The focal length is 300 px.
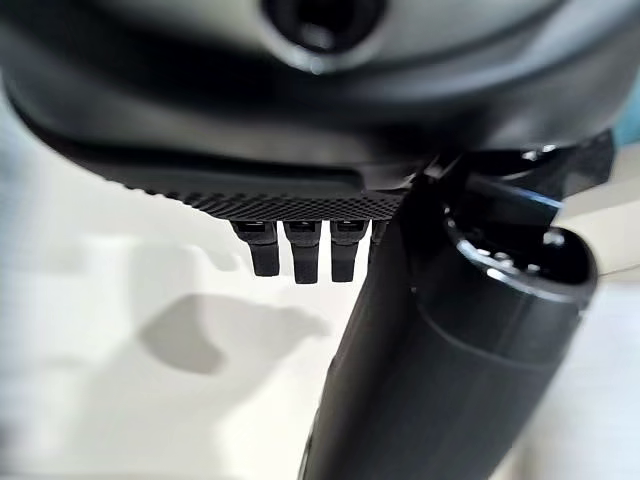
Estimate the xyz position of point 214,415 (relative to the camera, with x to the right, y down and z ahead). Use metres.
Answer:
(-0.082, 0.113, 0.209)

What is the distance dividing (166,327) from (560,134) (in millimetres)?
233

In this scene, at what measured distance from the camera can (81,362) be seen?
195mm

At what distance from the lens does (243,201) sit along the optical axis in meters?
0.080

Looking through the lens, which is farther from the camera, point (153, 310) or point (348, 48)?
point (153, 310)

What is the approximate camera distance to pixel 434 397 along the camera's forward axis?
0.067 m

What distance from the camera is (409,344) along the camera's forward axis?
2.62 inches

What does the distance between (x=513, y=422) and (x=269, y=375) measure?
189 millimetres

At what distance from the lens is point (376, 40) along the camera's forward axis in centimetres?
4.2

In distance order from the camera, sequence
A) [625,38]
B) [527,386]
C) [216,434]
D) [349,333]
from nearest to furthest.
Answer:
1. [625,38]
2. [527,386]
3. [349,333]
4. [216,434]

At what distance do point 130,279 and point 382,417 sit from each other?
20.5 cm

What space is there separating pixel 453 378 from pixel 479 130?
4.9 cm

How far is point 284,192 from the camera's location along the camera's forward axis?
0.072 meters

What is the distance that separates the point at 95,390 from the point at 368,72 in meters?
0.246

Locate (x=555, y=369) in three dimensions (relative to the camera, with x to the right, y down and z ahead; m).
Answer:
(0.047, 0.025, 0.064)

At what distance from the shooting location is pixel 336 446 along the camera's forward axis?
0.292 feet

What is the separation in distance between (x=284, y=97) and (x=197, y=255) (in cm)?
19.8

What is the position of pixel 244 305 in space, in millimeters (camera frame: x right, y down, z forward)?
(-68, 41, 228)

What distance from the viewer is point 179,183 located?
0.215ft

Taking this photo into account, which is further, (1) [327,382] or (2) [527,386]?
(1) [327,382]

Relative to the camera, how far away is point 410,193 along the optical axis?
0.235ft

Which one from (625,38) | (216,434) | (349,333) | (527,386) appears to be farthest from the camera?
(216,434)

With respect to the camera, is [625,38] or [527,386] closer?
[625,38]
